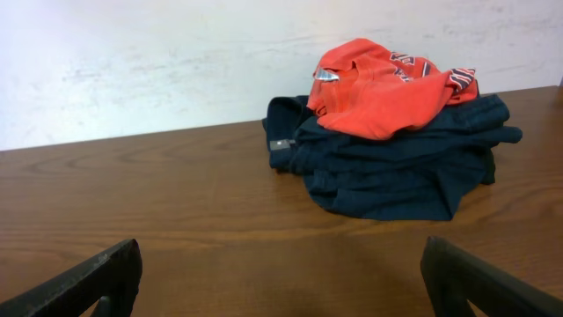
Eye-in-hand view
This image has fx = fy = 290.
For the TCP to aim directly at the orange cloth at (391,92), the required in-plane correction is 0.130 metres to the right and 0.003 metres up.
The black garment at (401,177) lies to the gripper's right.
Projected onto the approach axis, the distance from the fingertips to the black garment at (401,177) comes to 0.238 metres.
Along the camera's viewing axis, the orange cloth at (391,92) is 0.331 metres out.
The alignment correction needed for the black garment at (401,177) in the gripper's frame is 0.150 metres to the right and 0.097 metres down.
